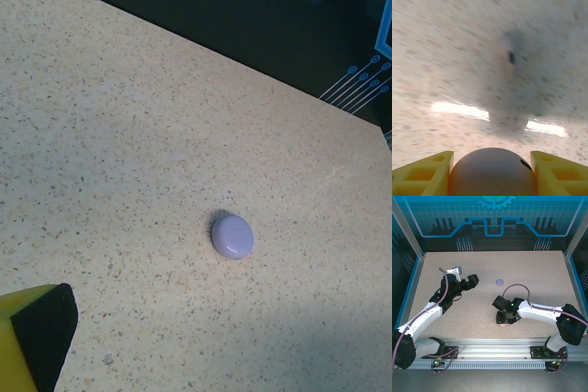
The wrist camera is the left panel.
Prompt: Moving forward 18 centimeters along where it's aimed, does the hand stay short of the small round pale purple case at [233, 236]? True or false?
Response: True.

